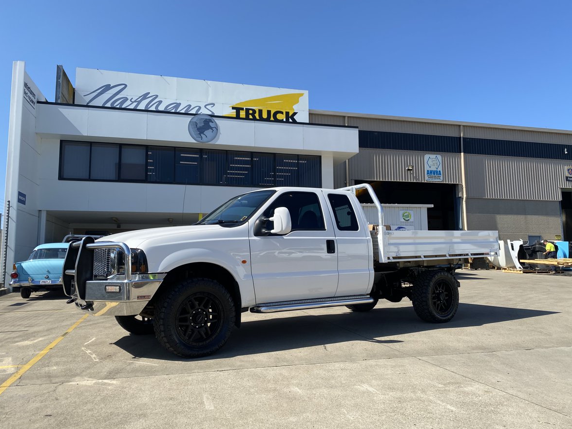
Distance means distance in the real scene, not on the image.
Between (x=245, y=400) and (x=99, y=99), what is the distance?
19849mm

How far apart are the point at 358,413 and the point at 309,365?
1.39 meters

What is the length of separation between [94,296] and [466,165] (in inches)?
1060

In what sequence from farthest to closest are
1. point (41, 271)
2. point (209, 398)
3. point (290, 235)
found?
point (41, 271)
point (290, 235)
point (209, 398)

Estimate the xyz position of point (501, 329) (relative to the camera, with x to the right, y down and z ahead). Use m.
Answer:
(3.44, 1.84, 6.62)

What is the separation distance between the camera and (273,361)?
4793 mm

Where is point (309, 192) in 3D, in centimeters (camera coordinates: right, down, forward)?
(34, -33, 614)

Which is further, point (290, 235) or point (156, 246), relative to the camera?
point (290, 235)

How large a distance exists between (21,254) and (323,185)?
39.7 ft

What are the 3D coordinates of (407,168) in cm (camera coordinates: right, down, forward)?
(760, -286, 2599)

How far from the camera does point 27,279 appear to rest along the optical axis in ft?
37.7

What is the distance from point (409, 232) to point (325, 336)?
2.15 metres

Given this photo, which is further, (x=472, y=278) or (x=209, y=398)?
(x=472, y=278)

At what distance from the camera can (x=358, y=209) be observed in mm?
6471

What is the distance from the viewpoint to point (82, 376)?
14.1 feet

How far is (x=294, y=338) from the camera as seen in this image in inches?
236

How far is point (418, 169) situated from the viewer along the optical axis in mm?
26390

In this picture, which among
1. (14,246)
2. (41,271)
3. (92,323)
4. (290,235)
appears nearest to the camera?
(290,235)

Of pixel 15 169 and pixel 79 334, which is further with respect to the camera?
pixel 15 169

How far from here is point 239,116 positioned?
21.3 metres

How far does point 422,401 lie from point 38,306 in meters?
10.1

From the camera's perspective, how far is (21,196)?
1427 centimetres

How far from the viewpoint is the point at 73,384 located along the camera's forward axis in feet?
13.2
